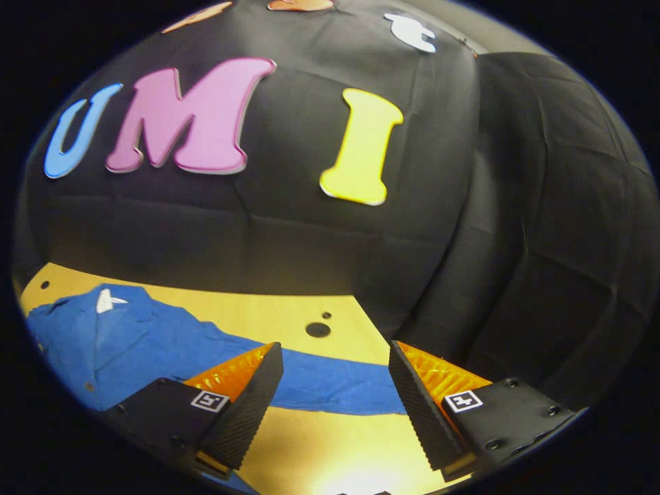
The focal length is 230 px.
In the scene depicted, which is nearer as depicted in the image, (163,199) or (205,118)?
(205,118)

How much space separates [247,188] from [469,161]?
2.089 feet

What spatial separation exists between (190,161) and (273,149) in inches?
6.86

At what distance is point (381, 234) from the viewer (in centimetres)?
54.2

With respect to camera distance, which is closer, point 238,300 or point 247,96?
point 247,96

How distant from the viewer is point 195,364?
25.3 cm

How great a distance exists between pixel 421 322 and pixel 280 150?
0.722 meters

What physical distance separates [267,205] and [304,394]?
394 mm

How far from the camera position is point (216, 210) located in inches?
16.14

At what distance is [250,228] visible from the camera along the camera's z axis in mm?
449

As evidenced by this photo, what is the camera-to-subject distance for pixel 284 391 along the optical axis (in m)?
0.252

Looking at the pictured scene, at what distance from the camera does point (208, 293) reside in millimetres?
481

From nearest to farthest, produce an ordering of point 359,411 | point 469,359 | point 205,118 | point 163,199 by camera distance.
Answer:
point 359,411 → point 205,118 → point 163,199 → point 469,359

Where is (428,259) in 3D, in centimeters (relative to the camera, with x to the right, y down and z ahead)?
(30.5, 4.1, 63.3)

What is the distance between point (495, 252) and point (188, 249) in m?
0.827

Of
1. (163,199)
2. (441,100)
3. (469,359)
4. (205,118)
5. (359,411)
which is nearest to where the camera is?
(359,411)

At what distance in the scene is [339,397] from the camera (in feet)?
0.837

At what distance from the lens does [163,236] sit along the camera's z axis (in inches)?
15.73

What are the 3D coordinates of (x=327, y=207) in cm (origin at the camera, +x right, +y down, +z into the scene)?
(-0.5, -9.9, 46.9)

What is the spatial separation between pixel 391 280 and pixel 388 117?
503mm

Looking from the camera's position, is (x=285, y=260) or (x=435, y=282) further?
(x=435, y=282)

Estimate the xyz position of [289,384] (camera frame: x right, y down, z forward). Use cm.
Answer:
(-6.3, 23.3, 26.8)

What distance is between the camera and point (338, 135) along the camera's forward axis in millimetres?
397
